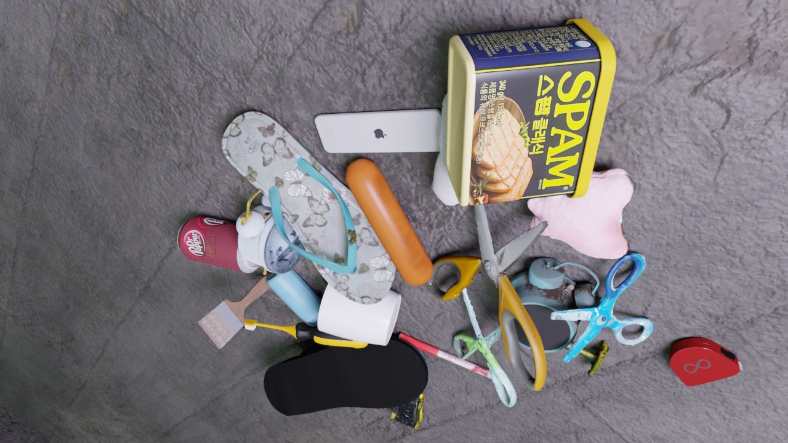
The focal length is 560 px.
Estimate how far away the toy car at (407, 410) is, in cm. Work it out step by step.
Edges: (419, 394), (419, 427)
Physical size parallel to the image plane ≈ 5.1 cm
Size in the image = 427 - 394 = 33 px
Distance = focal length × physical size / size in the image = 560 × 5.1 / 33 = 86.5 cm
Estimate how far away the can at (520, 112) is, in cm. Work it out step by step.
Edges: (529, 28), (529, 198)
Physical size parallel to the image plane ≈ 13.6 cm
Size in the image = 198 - 28 = 170 px
Distance = focal length × physical size / size in the image = 560 × 13.6 / 170 = 44.8 cm
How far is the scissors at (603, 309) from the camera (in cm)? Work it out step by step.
Edges: (643, 255), (563, 361)
Physical size parallel to the image plane ≈ 13.3 cm
Size in the image = √((643 - 563)² + (361 - 255)²) = 133 px
Distance = focal length × physical size / size in the image = 560 × 13.3 / 133 = 56.0 cm
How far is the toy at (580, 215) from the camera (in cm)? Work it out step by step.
Edges: (527, 201), (629, 201)
Physical size parallel to the image plane ≈ 9.4 cm
Size in the image = 629 - 527 = 102 px
Distance = focal length × physical size / size in the image = 560 × 9.4 / 102 = 51.6 cm
